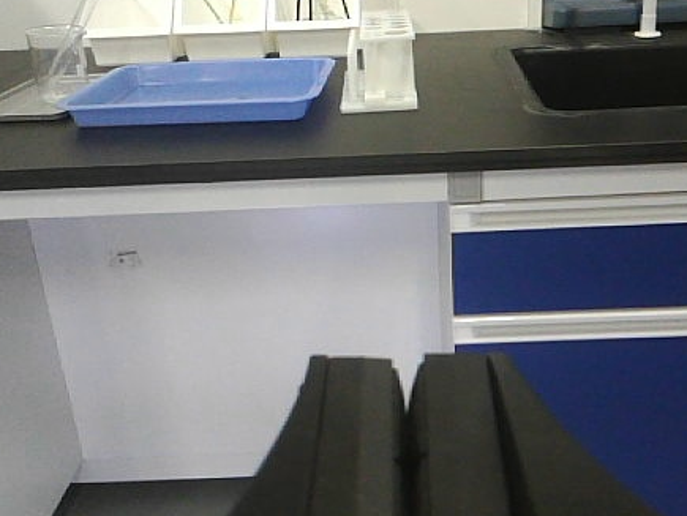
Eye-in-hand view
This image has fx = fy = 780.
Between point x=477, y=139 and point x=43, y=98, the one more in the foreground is point x=477, y=139.
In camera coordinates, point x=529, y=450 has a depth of 0.09 m.
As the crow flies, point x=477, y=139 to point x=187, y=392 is 0.80 m.
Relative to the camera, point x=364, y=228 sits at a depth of 1.27 m.
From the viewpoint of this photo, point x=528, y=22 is 1.46 m away.
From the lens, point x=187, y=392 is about 1.42 m away.
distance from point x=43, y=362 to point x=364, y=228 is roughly 0.58 m
